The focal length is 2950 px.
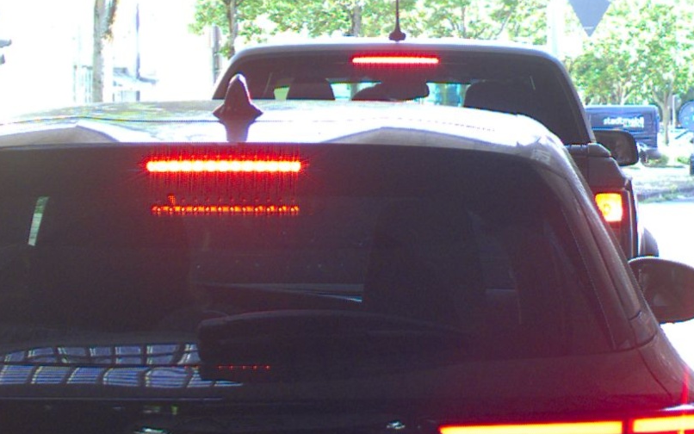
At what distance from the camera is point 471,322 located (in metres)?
4.51

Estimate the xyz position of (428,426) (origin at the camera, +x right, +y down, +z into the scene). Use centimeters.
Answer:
(12, 30, 430)

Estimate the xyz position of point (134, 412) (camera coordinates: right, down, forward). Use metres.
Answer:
(-0.31, 0.29, 4.40)

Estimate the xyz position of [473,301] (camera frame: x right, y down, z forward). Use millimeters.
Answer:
(195, 131, 4587)

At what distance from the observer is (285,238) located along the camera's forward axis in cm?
481

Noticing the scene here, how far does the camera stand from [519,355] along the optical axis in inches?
177

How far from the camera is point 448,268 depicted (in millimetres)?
4645

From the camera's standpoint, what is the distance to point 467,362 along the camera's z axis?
14.7 ft

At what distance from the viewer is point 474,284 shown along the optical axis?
455 cm

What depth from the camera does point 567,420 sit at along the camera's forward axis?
437cm

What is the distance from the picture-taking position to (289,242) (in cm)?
482

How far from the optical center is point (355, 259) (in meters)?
4.81
